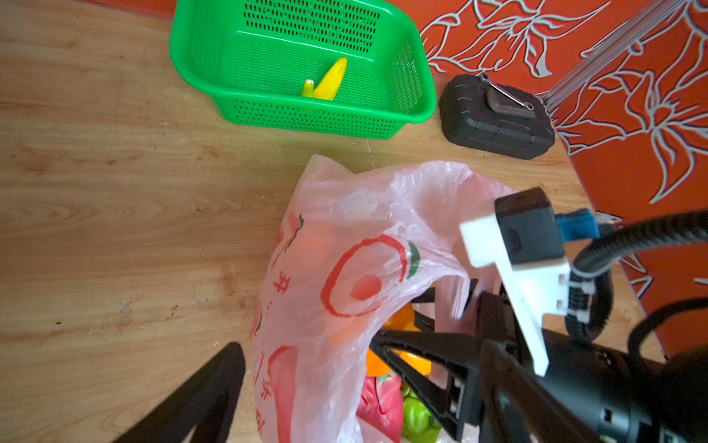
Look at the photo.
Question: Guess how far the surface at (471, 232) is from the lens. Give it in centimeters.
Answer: 14 cm

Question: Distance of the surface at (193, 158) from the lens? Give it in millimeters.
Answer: 352 mm

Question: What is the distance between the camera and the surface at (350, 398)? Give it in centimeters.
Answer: 13 cm

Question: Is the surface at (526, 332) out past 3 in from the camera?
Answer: Yes

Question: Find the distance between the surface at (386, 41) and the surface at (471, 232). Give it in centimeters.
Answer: 49 cm

